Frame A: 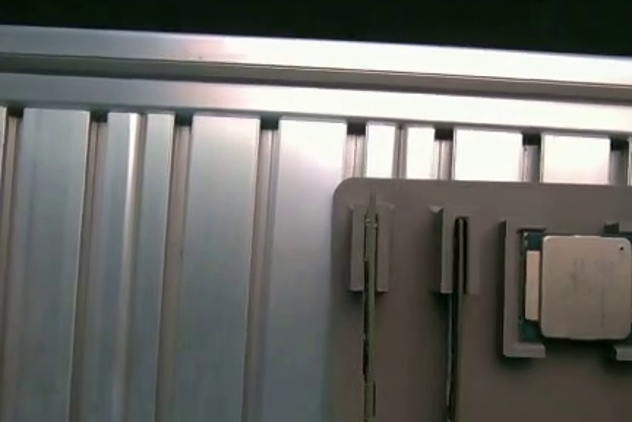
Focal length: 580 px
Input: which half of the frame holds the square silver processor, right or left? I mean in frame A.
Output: Right
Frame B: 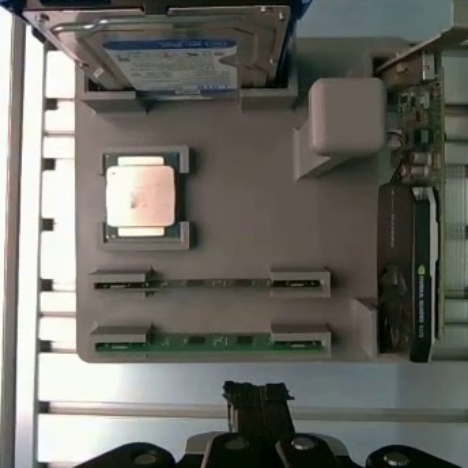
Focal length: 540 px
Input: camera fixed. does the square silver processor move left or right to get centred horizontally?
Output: Right
